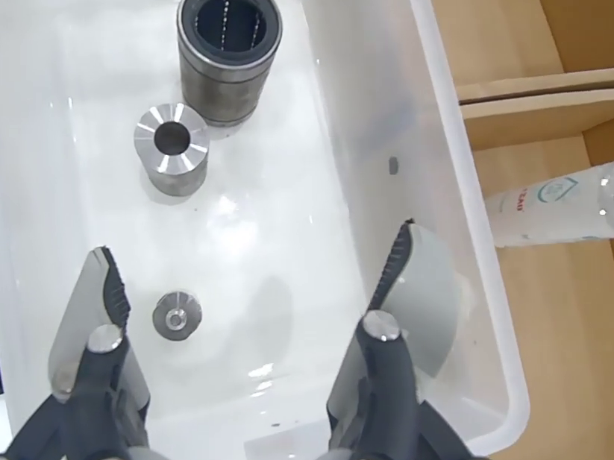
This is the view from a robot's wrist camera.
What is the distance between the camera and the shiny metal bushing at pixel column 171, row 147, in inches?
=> 7.5 inches
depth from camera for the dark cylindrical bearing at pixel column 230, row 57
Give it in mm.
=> 167 millimeters
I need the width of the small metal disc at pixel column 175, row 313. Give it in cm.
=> 2.5 centimeters
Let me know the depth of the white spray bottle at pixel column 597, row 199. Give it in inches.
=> 6.6 inches
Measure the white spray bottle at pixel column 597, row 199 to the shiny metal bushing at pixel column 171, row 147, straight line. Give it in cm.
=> 22.2 centimeters
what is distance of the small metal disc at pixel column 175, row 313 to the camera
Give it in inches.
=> 6.9 inches
